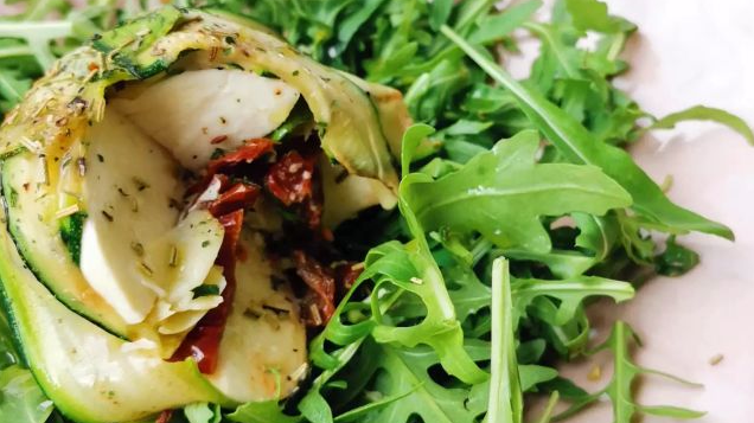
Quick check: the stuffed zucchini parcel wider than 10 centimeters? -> nope
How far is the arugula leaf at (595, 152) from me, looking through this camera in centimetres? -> 29 centimeters
